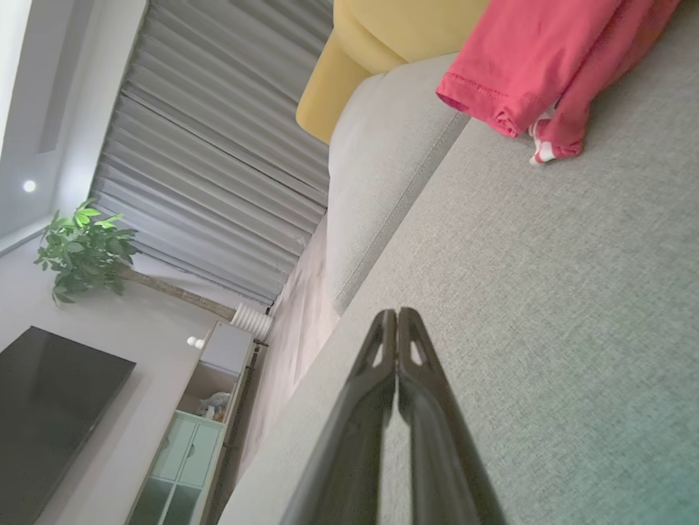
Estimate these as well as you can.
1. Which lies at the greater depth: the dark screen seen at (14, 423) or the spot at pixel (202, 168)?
spot at pixel (202, 168)
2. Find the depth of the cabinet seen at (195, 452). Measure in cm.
214
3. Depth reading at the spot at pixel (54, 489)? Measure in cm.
187
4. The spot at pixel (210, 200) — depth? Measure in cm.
385
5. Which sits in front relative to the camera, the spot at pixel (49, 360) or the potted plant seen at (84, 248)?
spot at pixel (49, 360)
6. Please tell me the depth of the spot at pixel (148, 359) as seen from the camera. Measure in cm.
292
